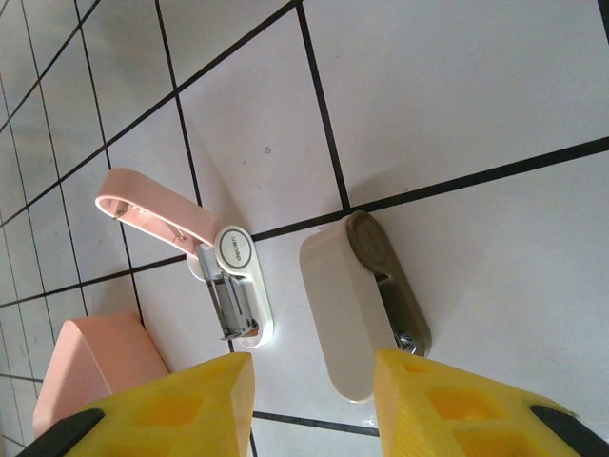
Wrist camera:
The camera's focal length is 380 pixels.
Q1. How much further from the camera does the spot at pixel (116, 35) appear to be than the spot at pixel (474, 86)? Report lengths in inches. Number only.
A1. 5.3

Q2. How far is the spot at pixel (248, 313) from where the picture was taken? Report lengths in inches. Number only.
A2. 7.8

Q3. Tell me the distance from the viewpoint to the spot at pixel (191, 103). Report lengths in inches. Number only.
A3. 8.8

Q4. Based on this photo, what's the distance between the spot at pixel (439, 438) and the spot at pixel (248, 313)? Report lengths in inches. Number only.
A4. 6.0

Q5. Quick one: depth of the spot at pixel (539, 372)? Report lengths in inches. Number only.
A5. 5.0

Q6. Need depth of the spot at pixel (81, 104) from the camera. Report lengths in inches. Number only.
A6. 12.2

